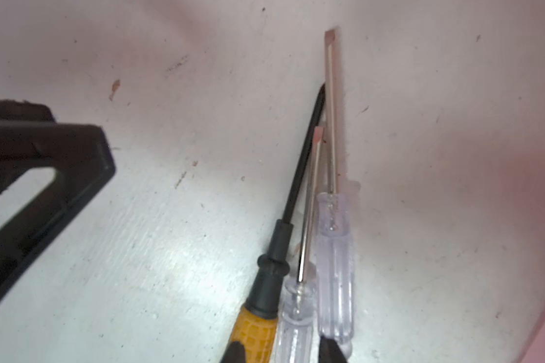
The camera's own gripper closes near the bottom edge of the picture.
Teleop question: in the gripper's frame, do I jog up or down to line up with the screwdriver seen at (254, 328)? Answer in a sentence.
To aim directly at the screwdriver seen at (254, 328), the end effector must shift, in its own frame, down.

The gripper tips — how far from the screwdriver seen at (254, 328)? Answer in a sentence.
Measured at the fingertips, my distance to the screwdriver seen at (254, 328) is 5.9cm.

